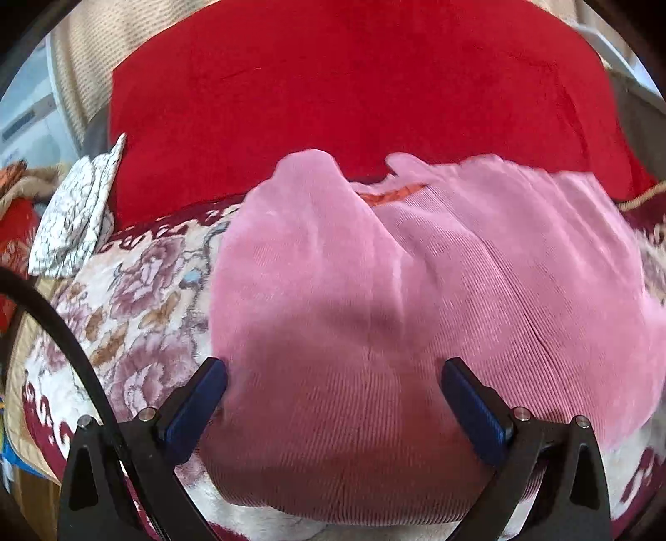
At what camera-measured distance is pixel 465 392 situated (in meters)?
0.079

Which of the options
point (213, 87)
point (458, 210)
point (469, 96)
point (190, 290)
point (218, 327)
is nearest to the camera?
point (218, 327)

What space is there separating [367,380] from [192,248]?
0.250m

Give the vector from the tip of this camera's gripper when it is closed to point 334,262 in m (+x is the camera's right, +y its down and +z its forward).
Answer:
(0.001, -0.048, 0.015)

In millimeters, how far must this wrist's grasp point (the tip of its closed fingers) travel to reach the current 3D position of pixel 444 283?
72

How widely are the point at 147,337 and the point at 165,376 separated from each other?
58 mm

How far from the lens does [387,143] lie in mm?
347

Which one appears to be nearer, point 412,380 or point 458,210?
point 412,380

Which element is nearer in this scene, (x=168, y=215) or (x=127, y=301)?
(x=127, y=301)

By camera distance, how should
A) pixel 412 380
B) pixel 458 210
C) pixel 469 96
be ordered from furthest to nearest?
pixel 469 96 → pixel 458 210 → pixel 412 380

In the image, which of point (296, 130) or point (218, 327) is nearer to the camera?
point (218, 327)

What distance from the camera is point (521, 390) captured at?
0.082 meters

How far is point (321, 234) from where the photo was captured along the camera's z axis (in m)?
0.157

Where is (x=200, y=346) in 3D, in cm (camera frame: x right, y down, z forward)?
(-9.9, 4.5, 16.9)

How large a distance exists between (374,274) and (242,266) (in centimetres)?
7.8

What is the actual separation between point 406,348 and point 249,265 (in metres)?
0.100

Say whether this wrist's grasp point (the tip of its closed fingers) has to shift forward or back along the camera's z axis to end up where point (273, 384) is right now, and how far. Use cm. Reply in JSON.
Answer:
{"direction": "back", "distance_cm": 2.4}

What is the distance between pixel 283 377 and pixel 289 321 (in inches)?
1.13

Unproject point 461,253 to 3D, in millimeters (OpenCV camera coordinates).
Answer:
(77, -19, 138)

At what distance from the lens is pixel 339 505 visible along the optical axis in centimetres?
6.8

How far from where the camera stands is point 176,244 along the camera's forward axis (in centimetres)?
28.2

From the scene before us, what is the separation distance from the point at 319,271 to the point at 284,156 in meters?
0.315

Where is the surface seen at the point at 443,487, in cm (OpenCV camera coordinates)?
(4.0, 7.3, 6.5)

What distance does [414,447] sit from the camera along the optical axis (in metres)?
0.081

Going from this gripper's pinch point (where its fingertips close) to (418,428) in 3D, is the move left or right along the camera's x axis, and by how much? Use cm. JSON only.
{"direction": "right", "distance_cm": 3.5}

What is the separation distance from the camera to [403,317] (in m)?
0.126

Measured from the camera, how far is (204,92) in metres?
0.352
